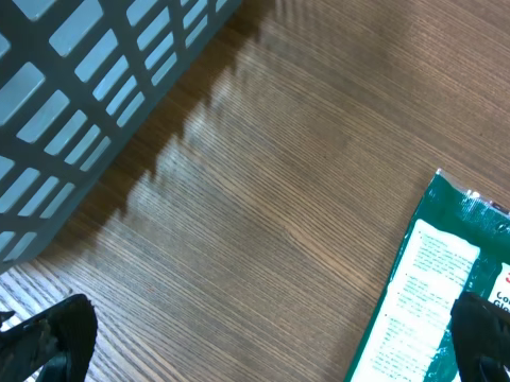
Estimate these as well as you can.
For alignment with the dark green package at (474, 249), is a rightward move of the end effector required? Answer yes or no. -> yes
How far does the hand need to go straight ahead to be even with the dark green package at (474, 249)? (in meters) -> 0.149
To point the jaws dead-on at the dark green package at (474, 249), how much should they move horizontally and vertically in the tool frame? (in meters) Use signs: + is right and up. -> 0.154, -0.085
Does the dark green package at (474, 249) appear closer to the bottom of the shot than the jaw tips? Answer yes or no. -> no
